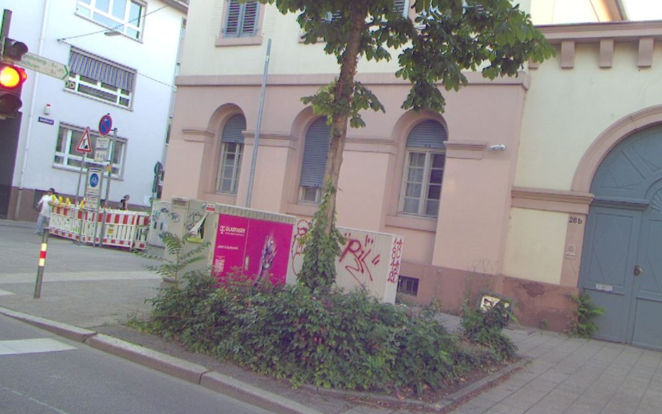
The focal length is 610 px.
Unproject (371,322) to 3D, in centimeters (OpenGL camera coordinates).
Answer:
(44, -119, -649)

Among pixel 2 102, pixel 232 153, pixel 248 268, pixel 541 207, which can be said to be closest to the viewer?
pixel 248 268

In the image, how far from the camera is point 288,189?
14416mm

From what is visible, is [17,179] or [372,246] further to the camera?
[17,179]

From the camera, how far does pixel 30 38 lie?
80.8ft

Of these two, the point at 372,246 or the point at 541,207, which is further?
the point at 541,207

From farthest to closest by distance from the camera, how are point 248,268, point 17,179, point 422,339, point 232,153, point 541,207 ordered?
1. point 17,179
2. point 232,153
3. point 541,207
4. point 248,268
5. point 422,339

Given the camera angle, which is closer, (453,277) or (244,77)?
(453,277)

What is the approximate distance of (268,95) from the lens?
14778 millimetres

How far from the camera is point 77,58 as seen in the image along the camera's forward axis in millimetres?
26441

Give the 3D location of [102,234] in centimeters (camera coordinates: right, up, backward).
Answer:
(-646, -76, -1780)

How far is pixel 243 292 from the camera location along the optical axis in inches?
308

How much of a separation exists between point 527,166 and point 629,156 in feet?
5.98

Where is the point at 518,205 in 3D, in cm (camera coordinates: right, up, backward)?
(361, 4, -1161)

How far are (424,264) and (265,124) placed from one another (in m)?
5.26

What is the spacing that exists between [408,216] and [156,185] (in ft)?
59.4

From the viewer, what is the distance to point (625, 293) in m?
10.6

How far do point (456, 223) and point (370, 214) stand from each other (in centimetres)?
192

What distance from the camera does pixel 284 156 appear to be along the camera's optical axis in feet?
47.2

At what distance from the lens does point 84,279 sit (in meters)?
10.9

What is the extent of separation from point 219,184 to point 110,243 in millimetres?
4113

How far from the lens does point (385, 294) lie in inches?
375

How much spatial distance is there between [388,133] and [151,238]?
6833mm
